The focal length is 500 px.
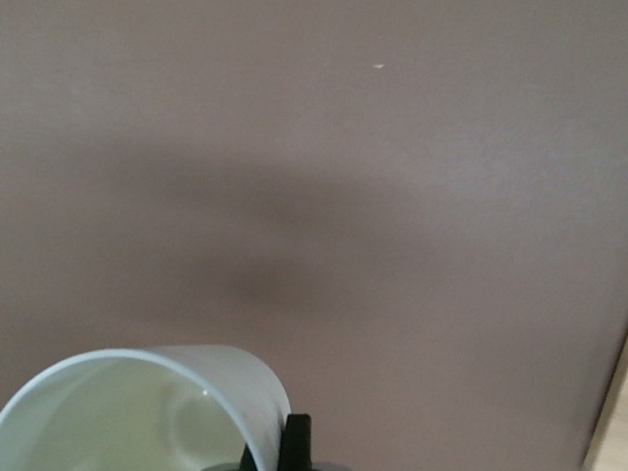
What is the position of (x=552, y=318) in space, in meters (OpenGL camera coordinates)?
(0.179, -0.063, -0.372)

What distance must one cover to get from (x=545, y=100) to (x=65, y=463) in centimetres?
35.8

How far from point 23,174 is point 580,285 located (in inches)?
17.89

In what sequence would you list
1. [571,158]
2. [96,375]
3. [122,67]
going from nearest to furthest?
[96,375] → [571,158] → [122,67]

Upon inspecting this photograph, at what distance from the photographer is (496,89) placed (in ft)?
1.184

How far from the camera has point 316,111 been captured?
382 mm

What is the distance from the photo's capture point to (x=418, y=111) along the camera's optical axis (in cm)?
37.1

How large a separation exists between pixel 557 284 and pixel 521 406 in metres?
0.100

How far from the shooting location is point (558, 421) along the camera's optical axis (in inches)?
14.91

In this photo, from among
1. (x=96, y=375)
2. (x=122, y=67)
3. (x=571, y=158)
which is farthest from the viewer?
(x=122, y=67)

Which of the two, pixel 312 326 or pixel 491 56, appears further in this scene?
pixel 312 326

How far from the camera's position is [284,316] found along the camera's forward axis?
402 mm

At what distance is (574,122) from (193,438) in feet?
1.061

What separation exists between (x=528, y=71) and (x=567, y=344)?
20.2 centimetres

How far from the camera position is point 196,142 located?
0.398m

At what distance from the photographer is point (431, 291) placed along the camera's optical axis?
383 mm

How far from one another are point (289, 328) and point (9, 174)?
0.891 ft

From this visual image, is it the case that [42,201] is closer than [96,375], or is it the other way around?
[96,375]

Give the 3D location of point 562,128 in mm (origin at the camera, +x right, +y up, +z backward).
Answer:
(176, 76, -357)

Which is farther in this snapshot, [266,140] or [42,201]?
[42,201]

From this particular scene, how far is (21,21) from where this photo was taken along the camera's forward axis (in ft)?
1.342

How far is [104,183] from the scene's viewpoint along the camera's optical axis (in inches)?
16.26

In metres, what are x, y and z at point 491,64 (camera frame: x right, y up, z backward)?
(0.126, 0.122, -0.360)
